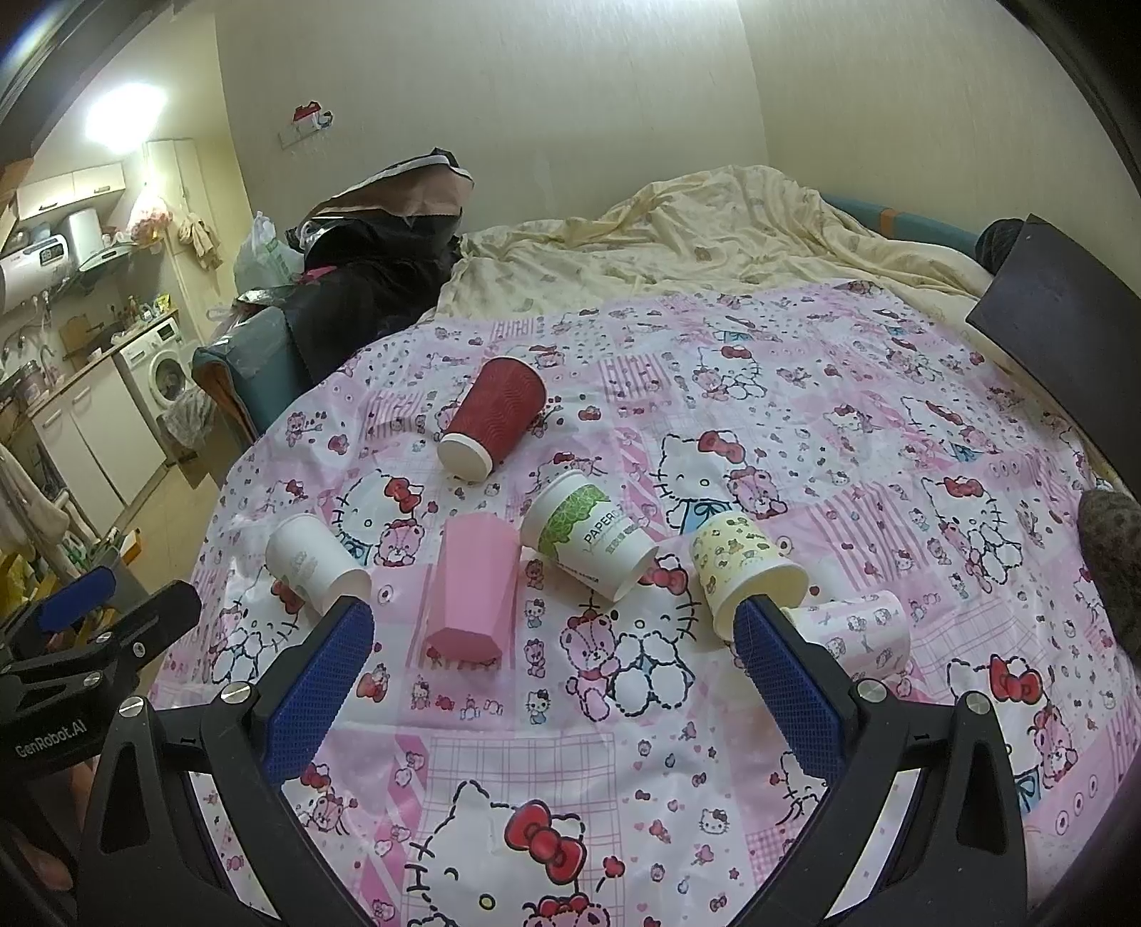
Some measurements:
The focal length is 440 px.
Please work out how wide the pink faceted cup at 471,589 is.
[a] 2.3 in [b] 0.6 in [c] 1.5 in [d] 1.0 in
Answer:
[a] 2.3 in
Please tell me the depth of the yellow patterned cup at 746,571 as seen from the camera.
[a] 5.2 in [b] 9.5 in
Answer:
[b] 9.5 in
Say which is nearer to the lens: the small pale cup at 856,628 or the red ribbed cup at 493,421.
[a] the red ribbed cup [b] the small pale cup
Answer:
[b] the small pale cup
